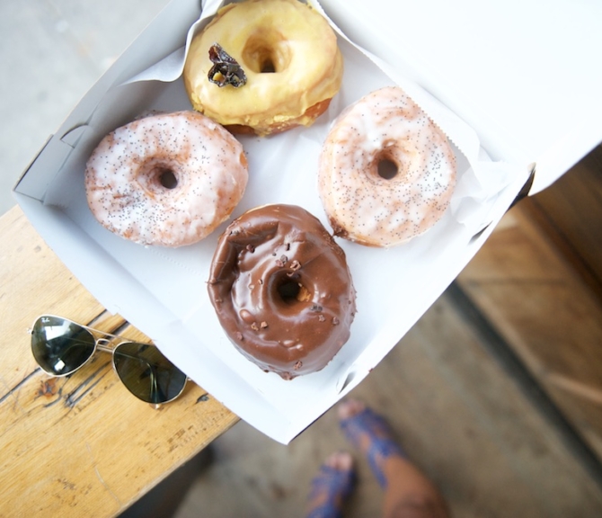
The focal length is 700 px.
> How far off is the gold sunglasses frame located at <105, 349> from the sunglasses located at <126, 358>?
roughly 1.9 centimeters
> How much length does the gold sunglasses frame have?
Roughly 12.6 centimeters.
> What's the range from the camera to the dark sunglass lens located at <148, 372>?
Approximately 52.8 centimeters.
